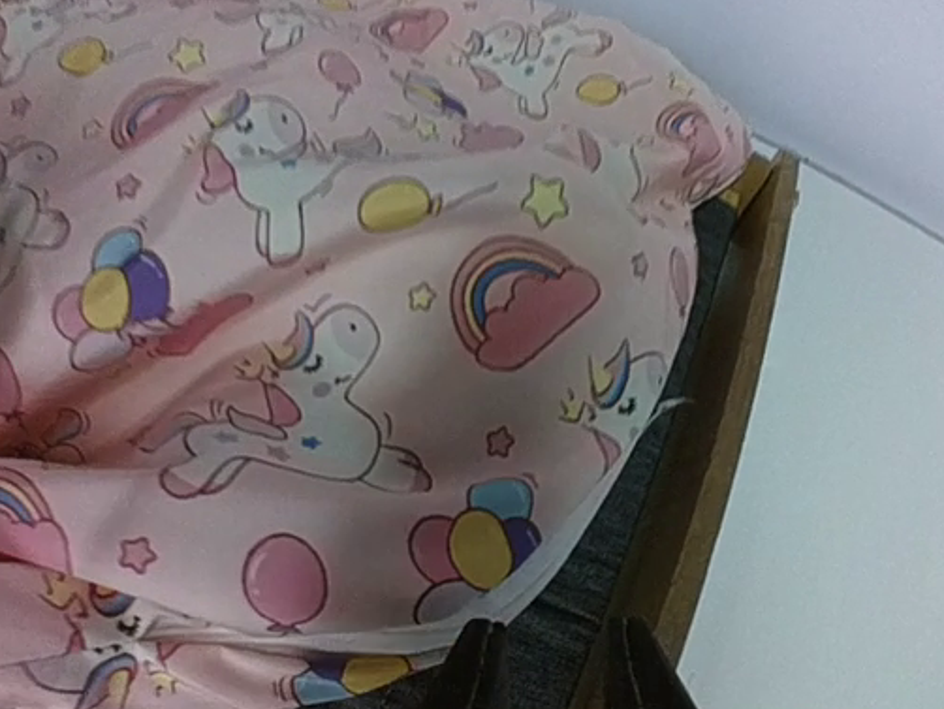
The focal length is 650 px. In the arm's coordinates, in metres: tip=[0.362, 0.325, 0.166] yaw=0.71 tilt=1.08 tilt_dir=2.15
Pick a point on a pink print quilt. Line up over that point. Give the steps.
Pink print quilt: pixel (296, 281)
Spot straight below the gripper: (467, 682)
Error right in the image ≈ -0.056 m
Error up in the image ≈ 0.074 m
Image right, in the arm's axes = (cos(yaw), sin(yaw)) = (cos(0.71), sin(0.71)) = (0.758, 0.652)
Image up, in the arm's axes = (-sin(yaw), cos(yaw)) = (-0.652, 0.758)
Move = error right × image right + error up × image up = -0.056 × (0.758, 0.652) + 0.074 × (-0.652, 0.758) = (-0.091, 0.020) m
New position = tip + move = (0.362, 0.325) + (-0.091, 0.020) = (0.271, 0.345) m
Length of the move = √((-0.091)² + 0.020²) = 0.093 m
Lined up already (within 0.02 m)? 0.093 ≥ 0.02, so no
